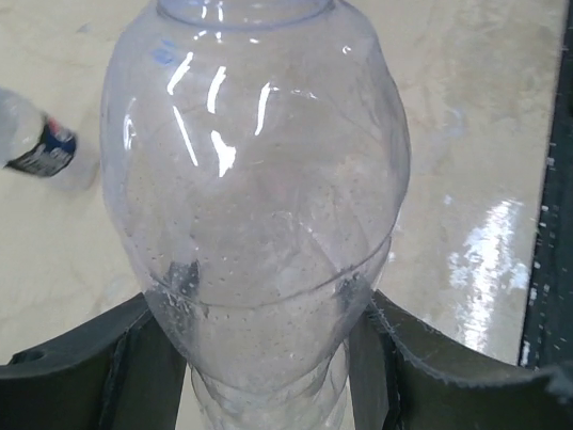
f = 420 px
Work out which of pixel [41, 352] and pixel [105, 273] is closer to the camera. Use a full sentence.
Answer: Comparing pixel [41, 352] with pixel [105, 273], the nearer to the camera is pixel [41, 352].
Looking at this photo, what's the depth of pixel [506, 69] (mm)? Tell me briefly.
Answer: The camera's distance to pixel [506, 69] comes out to 375 mm.
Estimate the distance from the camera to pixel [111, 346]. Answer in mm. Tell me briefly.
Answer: The camera sees pixel [111, 346] at a depth of 79 mm.
